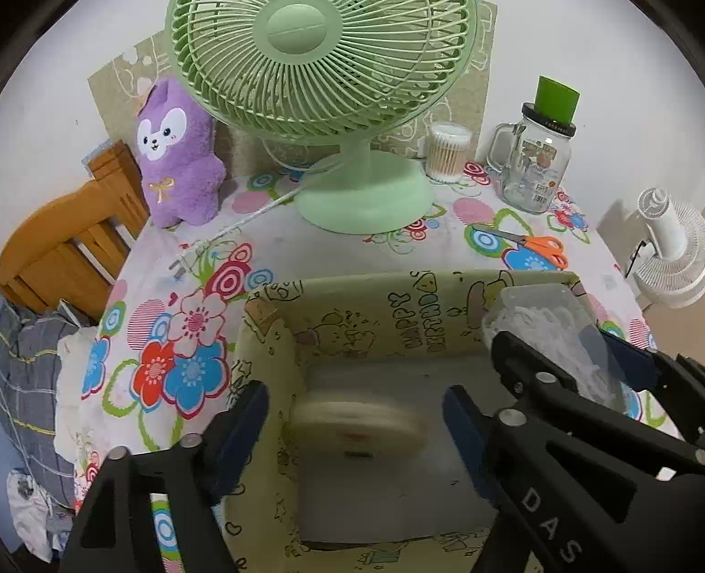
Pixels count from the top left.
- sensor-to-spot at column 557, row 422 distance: 0.055 meters
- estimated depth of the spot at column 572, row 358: 0.092 meters
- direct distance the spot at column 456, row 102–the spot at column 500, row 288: 0.340 meters
